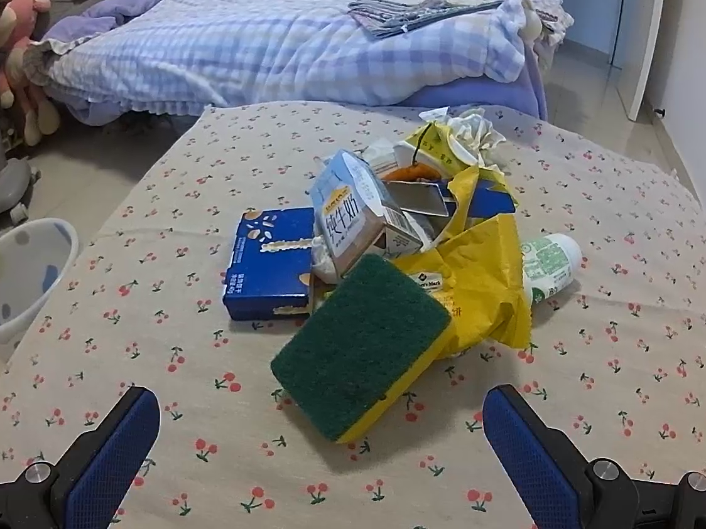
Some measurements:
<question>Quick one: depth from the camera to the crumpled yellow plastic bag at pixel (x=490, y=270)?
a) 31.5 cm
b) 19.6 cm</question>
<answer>b) 19.6 cm</answer>
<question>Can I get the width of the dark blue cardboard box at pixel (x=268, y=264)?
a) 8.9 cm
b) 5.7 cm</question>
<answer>b) 5.7 cm</answer>
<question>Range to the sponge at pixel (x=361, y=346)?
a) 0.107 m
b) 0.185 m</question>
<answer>b) 0.185 m</answer>
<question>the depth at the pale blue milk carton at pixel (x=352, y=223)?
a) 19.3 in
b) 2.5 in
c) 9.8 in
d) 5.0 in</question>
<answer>c) 9.8 in</answer>
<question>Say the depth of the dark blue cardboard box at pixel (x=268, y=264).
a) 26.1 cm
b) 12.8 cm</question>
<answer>a) 26.1 cm</answer>
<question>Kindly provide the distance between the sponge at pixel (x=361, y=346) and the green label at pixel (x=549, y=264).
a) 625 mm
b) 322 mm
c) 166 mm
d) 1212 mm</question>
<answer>c) 166 mm</answer>
